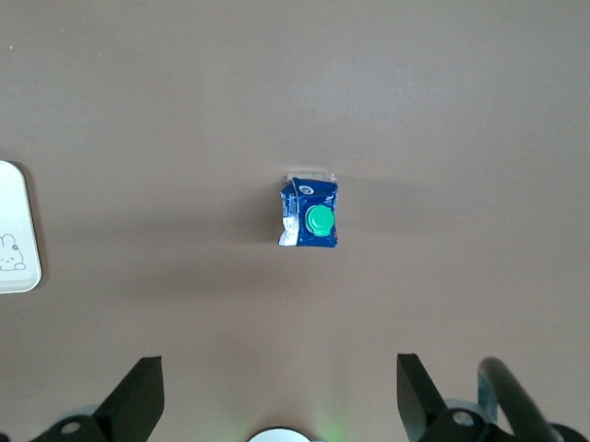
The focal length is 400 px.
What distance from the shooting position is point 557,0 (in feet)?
1.921

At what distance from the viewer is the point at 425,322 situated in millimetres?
690

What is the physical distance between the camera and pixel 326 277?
0.677 meters

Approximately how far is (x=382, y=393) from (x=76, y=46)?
77.1 centimetres

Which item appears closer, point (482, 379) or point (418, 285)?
point (482, 379)

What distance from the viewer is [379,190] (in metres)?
0.647

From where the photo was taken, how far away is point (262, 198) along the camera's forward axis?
653 millimetres

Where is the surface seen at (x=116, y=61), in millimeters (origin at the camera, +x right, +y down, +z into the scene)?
(-276, -248, 615)

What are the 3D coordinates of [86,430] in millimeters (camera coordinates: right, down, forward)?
(-54, 55, 105)

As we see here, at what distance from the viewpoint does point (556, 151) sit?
2.065 feet

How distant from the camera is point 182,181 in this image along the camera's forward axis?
649 millimetres

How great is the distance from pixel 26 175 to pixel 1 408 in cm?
43.4

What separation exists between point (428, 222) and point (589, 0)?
1.355 feet

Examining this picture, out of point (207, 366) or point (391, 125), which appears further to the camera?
point (207, 366)

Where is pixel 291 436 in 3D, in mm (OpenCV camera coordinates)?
(-5, 390, 718)

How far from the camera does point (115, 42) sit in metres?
0.610

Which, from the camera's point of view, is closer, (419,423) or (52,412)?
(419,423)

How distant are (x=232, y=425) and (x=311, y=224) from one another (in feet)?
1.608

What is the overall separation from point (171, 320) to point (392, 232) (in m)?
0.409

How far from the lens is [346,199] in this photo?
65.1 centimetres

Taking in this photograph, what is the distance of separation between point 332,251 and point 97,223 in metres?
0.394

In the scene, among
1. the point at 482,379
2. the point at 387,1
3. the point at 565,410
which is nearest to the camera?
the point at 482,379

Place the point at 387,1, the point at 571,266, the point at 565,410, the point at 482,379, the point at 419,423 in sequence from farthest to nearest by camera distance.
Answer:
the point at 565,410, the point at 571,266, the point at 387,1, the point at 482,379, the point at 419,423
